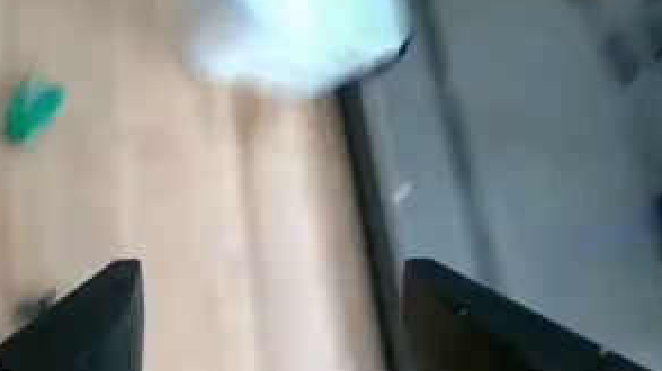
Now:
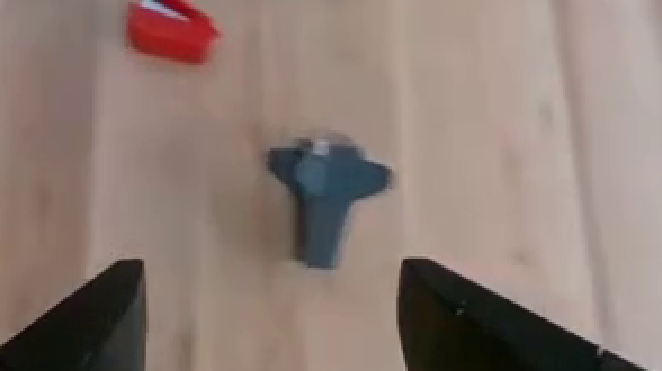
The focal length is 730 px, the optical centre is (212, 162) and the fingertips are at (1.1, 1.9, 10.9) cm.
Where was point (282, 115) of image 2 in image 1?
[29, 267]
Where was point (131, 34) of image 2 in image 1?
out of view
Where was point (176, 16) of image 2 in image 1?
out of view
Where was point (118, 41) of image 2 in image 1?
out of view
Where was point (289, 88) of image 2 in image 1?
[36, 244]
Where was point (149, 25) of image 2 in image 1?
out of view
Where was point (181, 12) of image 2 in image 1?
out of view
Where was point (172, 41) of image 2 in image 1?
out of view
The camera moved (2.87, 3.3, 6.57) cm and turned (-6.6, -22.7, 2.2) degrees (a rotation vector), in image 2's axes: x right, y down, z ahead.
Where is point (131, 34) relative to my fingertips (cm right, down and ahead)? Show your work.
In image 1: out of view, so can't triangulate
Estimated depth ≈ 31.0 cm
Right of the camera = (x − centre x) × depth ÷ focal length = (131 − 212) × 31.0 ÷ 730 = -3.4 cm
Down from the camera = (y − centre y) × depth ÷ focal length = (34 − 162) × 31.0 ÷ 730 = -5.4 cm
From the fingertips = (right, down, depth) − fingertips = (-3.4, -5.4, 31.0) − (1.1, 1.9, 10.9) = (-4.5, -7.3, 20.1) cm
Is that point where the fingertips would close? no
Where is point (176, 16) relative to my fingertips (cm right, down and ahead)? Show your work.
In image 1: out of view, so can't triangulate
Estimated depth ≈ 30.8 cm
Right of the camera = (x − centre x) × depth ÷ focal length = (176 − 212) × 30.8 ÷ 730 = -1.5 cm
Down from the camera = (y − centre y) × depth ÷ focal length = (16 − 162) × 30.8 ÷ 730 = -6.2 cm
From the fingertips = (right, down, depth) − fingertips = (-1.5, -6.2, 30.8) − (1.1, 1.9, 10.9) = (-2.6, -8.1, 19.9) cm
Is that point where the fingertips would close? no
